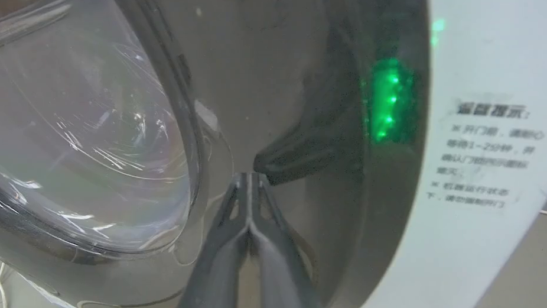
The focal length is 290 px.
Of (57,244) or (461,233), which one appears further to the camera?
(57,244)

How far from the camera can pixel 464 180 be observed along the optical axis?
0.124m

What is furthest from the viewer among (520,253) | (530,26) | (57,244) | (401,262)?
(520,253)

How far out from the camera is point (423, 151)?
11.9cm

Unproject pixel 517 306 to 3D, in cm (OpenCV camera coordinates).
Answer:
(42.6, 26.6, 51.8)

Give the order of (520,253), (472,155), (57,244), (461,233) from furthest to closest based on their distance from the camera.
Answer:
(520,253) > (57,244) > (461,233) > (472,155)

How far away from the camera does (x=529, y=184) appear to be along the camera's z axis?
117mm

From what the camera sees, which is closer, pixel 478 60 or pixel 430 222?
pixel 478 60

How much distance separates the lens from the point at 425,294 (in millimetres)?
173

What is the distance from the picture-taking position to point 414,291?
0.174 metres

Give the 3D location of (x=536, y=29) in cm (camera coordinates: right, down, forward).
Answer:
(7.6, -3.6, 9.0)

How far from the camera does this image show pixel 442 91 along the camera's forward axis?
0.348ft

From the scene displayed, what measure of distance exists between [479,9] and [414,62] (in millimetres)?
22

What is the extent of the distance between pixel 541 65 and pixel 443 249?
9.2cm

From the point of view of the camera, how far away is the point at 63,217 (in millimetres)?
276

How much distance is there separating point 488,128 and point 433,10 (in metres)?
0.047

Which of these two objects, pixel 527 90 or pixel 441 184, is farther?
pixel 441 184

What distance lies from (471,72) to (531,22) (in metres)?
0.019

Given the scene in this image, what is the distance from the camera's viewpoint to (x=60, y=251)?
0.263 meters

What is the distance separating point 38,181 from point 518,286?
77.6cm

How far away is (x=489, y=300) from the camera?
1.741 feet

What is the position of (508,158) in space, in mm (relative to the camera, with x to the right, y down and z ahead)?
(86, 2, 114)
